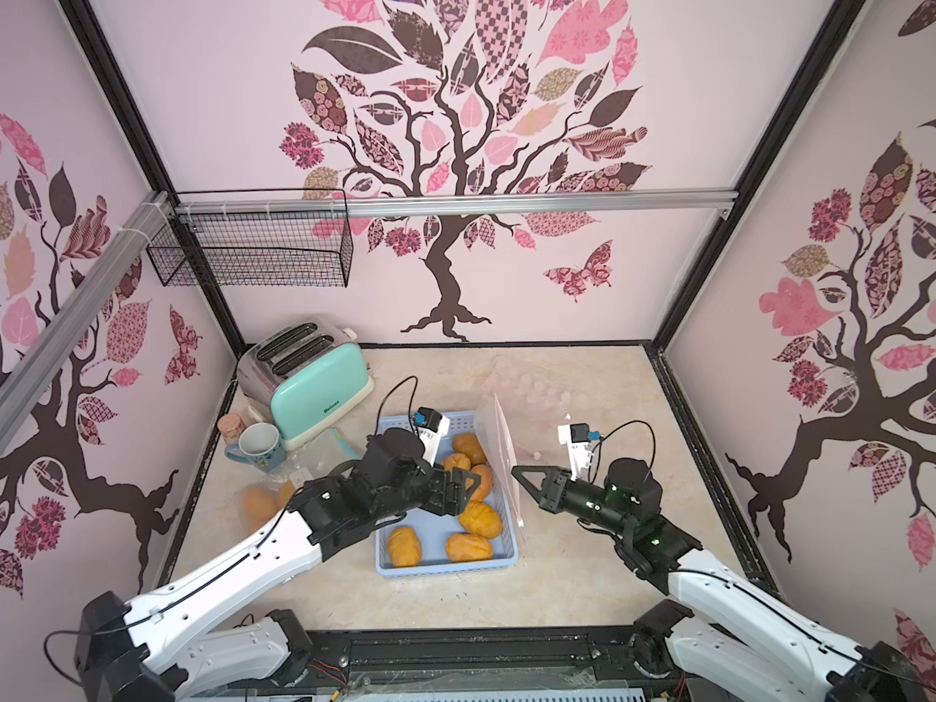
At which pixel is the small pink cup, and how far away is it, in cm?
(231, 425), 93.2 cm
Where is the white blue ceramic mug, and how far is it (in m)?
(259, 445), 0.973 m
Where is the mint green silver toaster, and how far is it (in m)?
(303, 375), 0.926 m
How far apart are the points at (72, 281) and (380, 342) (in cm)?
71.3
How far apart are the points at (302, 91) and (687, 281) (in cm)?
95.9
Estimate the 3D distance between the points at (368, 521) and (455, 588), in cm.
40.3
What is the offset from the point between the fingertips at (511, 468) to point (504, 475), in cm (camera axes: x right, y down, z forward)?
-1.3, 1.2, -0.1
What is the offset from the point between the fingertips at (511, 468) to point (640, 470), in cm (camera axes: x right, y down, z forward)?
15.3, -2.4, -14.5
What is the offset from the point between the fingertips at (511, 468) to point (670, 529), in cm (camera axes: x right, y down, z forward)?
19.6, 5.9, -14.1
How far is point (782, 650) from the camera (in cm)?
46.3
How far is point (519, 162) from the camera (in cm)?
90.0
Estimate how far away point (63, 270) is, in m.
0.674
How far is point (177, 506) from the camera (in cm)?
97.9
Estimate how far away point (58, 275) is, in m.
0.667
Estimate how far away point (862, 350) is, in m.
0.696
